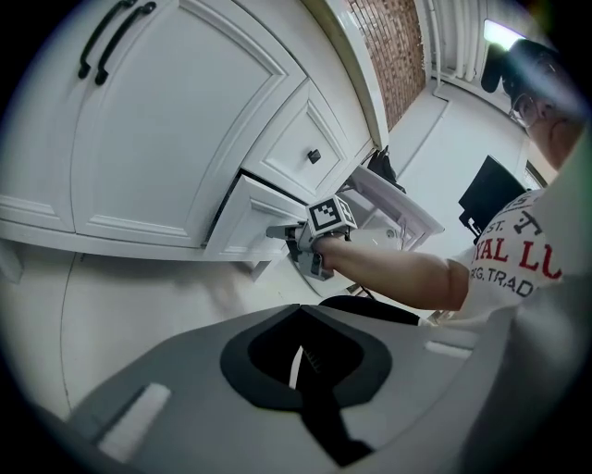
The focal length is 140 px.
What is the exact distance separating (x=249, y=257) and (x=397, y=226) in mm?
1228

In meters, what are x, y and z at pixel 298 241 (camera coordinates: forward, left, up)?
(0.281, 0.000, -0.012)

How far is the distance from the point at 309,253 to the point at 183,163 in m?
0.284

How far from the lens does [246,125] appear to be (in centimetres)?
20.1

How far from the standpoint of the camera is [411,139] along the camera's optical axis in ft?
3.408

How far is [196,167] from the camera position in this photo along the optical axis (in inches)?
7.88

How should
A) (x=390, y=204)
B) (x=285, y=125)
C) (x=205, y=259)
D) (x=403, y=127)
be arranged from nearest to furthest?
(x=285, y=125) < (x=205, y=259) < (x=390, y=204) < (x=403, y=127)

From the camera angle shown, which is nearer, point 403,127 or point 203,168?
point 203,168

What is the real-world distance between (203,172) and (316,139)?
0.267 meters

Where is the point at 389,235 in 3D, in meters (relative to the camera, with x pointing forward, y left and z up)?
(0.691, -0.505, -0.003)

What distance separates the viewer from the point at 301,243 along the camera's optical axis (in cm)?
26.5

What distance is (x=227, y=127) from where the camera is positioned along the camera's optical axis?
7.30 inches

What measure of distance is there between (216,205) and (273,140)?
0.601 feet

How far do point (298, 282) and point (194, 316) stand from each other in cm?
62.1

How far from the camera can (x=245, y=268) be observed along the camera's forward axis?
672 mm

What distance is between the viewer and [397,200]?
0.638m

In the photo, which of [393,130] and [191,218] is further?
[393,130]

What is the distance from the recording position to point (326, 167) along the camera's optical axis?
0.391 m

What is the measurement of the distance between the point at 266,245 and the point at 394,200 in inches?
27.37

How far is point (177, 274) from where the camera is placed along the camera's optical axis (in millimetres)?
400

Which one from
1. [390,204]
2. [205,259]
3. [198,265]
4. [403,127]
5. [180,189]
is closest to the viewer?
[180,189]

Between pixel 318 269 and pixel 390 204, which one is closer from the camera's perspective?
pixel 318 269

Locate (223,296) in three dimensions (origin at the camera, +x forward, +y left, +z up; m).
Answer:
(0.476, 0.290, -0.239)
